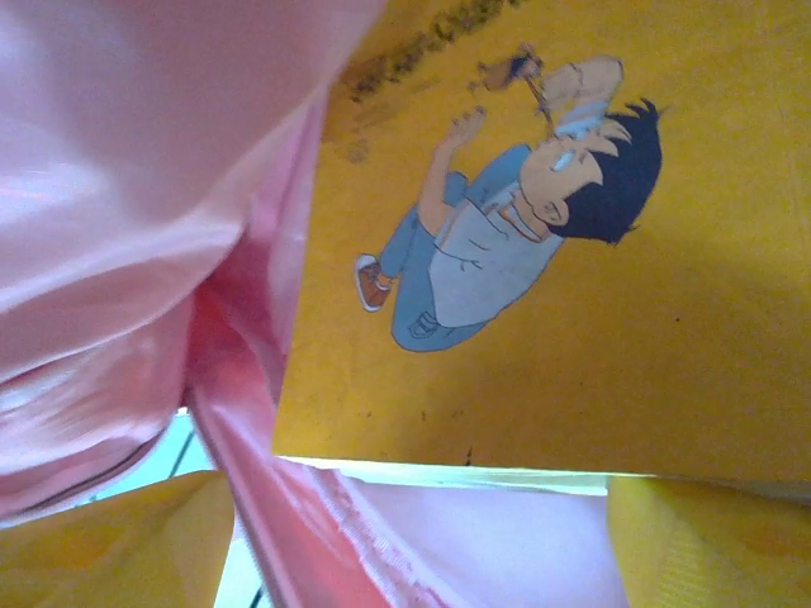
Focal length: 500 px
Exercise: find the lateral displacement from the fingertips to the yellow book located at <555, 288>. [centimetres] 2.6 cm right.
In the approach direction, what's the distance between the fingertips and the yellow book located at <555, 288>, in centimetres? About 1.9 cm.
